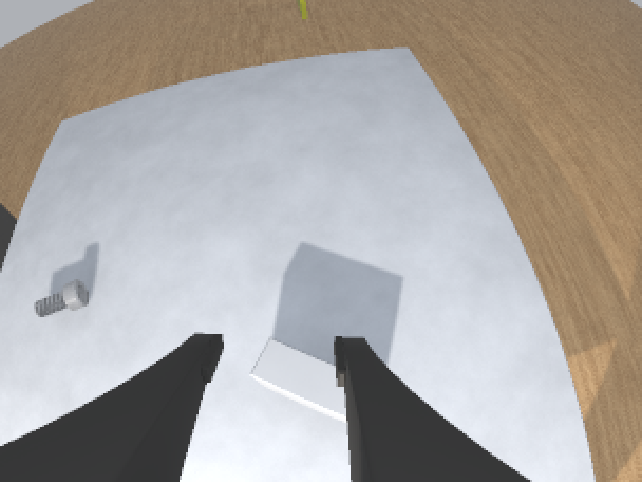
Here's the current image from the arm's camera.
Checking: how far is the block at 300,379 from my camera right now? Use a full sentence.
In this image, the depth of the block at 300,379 is roughly 247 millimetres.
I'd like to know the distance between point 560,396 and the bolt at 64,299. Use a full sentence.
The direct distance between point 560,396 and the bolt at 64,299 works out to 496 millimetres.
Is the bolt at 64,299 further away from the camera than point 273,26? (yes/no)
no
